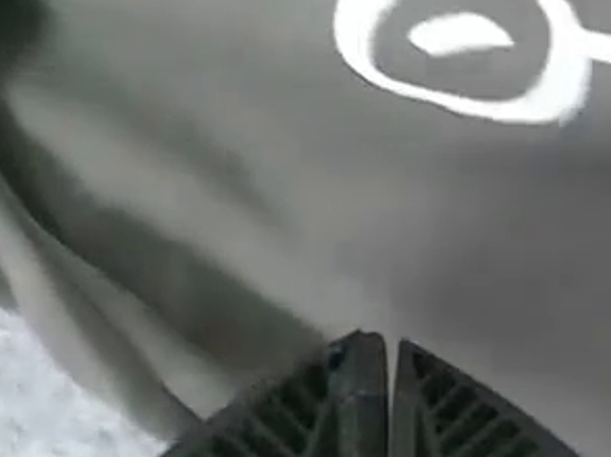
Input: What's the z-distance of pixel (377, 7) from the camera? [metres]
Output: 0.133 m
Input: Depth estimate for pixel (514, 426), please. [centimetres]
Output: 11.1 cm
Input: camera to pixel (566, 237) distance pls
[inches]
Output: 5.3 in
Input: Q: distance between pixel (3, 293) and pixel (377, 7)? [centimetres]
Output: 7.0 cm
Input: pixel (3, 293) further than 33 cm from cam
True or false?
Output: False
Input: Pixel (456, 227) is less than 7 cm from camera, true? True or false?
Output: False
